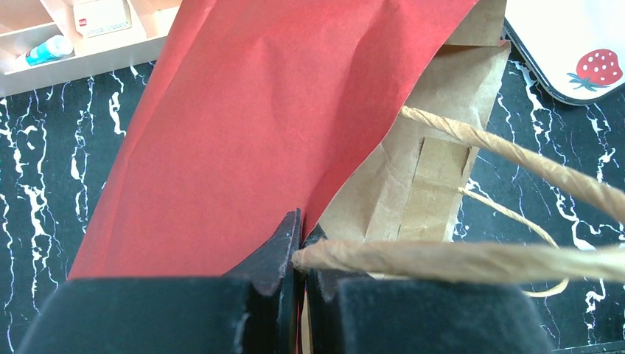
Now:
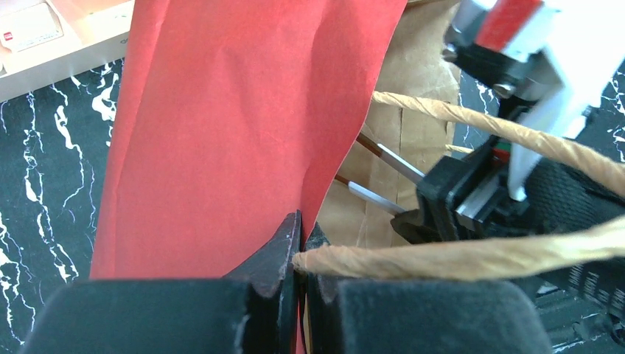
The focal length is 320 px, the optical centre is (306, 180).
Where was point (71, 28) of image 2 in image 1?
[140, 21]
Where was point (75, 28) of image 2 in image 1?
[143, 22]
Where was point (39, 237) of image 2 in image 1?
[74, 214]
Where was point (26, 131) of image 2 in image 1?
[81, 112]
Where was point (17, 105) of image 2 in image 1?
[77, 86]
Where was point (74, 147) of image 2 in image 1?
[122, 133]
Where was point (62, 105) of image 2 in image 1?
[117, 92]
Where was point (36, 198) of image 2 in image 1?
[78, 177]
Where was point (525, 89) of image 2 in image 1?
moved
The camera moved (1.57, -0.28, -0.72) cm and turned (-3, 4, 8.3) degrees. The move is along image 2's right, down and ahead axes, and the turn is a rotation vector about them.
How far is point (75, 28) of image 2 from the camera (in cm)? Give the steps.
Same point in image 1: (143, 22)
Lens distortion: small
Corrected for the turn = (143, 22) rotated by (3, -4, -8.3) degrees = (85, 22)
Shift in x = 85 - 75 = 10 px
Pixels from centre = 85 - 306 = -221 px
Depth = (focal length · move right - pixels from centre · move ahead) / shift = (320 · 1.57 - (-221) · (-0.72)) / 10 = (502.4 - 159.12) / 10 = 343.28 / 10 = 34.3 cm
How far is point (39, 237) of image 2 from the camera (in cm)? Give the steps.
Same point in image 1: (74, 214)
Lens distortion: small
Corrected for the turn = (74, 214) rotated by (3, -4, -8.3) degrees = (47, 235)
Shift in x = 47 - 39 = 8 px, too small to triangulate
Depth ≈ 36.5 cm
